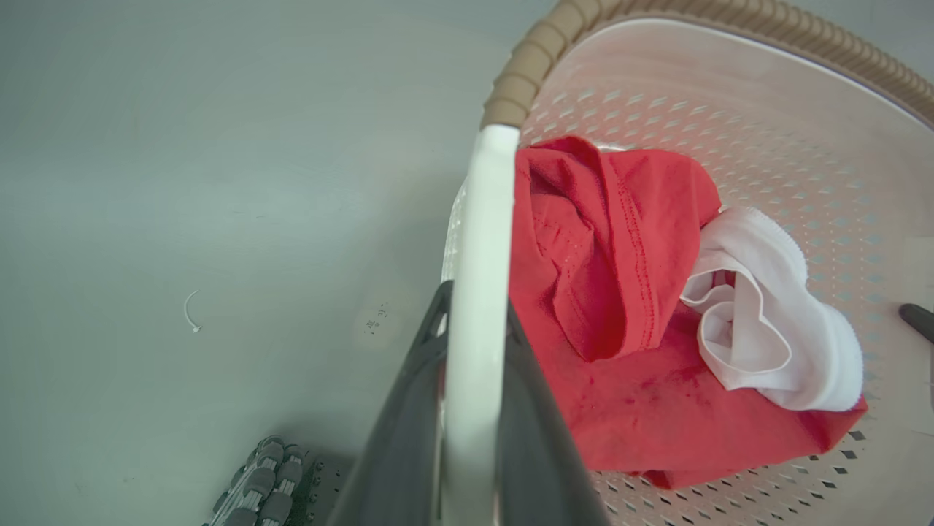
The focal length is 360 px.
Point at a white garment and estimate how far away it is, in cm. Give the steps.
Pixel: (765, 329)
Endpoints: (707, 363), (810, 294)
Apparent span = √((810 − 707)² + (363 − 294)²) = 124 px
Physical span ≈ 6.0 cm
Distance from the camera = focal length × physical span ÷ apparent span = 360 × 6.0 ÷ 124 = 17.4 cm
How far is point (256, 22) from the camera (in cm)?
31.2
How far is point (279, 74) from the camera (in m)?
0.324
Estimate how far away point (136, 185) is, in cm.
30.0
